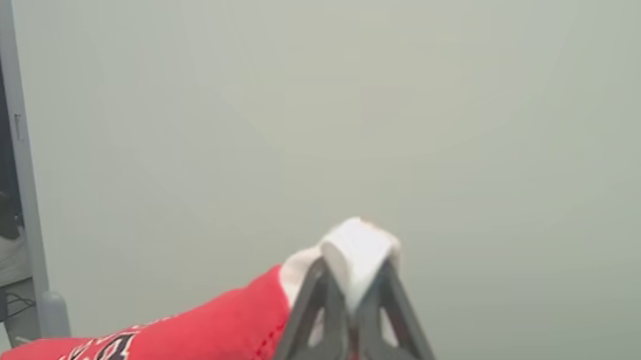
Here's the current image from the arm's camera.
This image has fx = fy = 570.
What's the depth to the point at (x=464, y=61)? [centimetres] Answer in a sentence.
The point at (x=464, y=61) lies at roughly 65.7 centimeters from the camera.

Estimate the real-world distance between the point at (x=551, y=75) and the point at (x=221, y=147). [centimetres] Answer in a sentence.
The actual distance between the point at (x=551, y=75) and the point at (x=221, y=147) is close to 40.7 centimeters.

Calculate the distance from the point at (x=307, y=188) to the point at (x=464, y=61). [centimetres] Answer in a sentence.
The Euclidean distance from the point at (x=307, y=188) to the point at (x=464, y=61) measures 24.7 centimeters.

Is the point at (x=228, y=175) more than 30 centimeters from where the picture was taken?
Yes.

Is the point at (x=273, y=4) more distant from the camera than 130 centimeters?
No.

